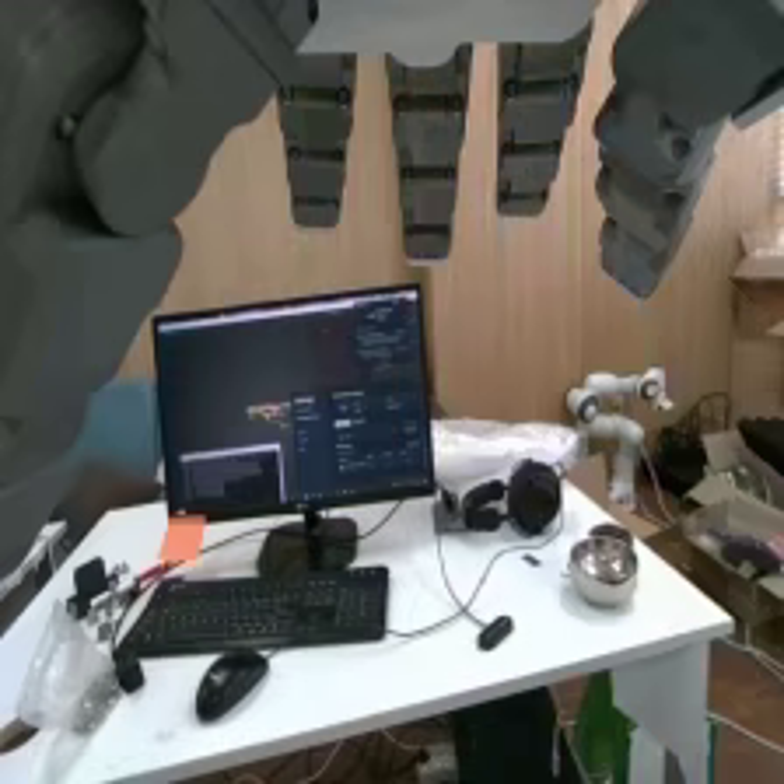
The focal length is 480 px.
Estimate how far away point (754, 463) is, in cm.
229.4
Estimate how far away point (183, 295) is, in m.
2.482
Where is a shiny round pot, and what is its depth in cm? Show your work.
Pixel: (603, 565)
Edges: (572, 572), (635, 572)
Span in pixels = 635 − 572 = 63 px
Actual span ≈ 10.1 cm
Depth = focal length × actual span / span in pixels = 480 × 10.1 / 63 = 77.0 cm
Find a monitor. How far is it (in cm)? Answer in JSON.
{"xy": [295, 411], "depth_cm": 95.3}
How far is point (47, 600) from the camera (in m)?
0.930
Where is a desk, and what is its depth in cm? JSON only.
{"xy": [523, 621], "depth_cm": 76.1}
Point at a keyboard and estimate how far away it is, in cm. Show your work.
Pixel: (264, 610)
Edges: (136, 620), (387, 604)
Span in pixels = √((387 − 136)² + (620 − 604)²) = 252 px
Actual span ≈ 43.5 cm
Depth = focal length × actual span / span in pixels = 480 × 43.5 / 252 = 82.9 cm
